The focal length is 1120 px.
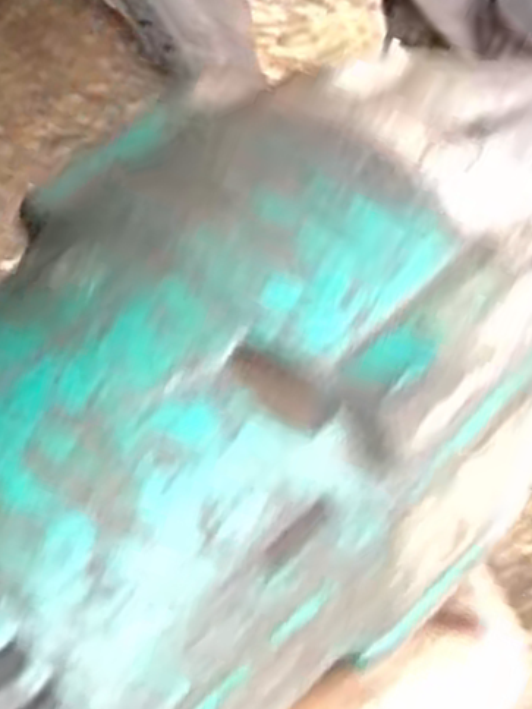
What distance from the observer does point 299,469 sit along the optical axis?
0.104m

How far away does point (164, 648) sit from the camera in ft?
0.308

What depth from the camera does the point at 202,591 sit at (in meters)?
0.096

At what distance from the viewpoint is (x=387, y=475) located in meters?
0.107

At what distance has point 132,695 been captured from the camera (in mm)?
92

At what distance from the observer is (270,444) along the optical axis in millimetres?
103

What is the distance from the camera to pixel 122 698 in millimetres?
91

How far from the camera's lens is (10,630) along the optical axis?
8.7 cm
